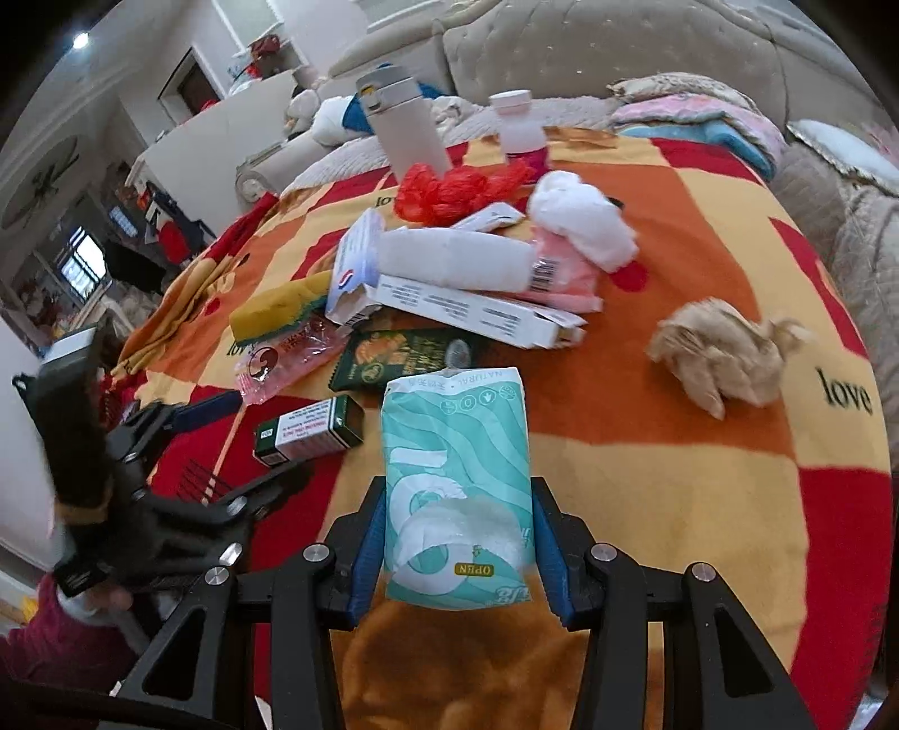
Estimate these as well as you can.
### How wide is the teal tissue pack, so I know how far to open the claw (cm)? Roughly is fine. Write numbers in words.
Five centimetres.

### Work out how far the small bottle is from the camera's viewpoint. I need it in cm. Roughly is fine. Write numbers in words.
Twenty-five centimetres.

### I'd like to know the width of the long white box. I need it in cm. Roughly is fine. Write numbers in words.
Two centimetres.

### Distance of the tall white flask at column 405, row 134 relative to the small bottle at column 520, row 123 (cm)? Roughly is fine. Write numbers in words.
Twelve centimetres.

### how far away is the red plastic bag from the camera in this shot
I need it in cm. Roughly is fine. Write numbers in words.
Twenty-six centimetres.

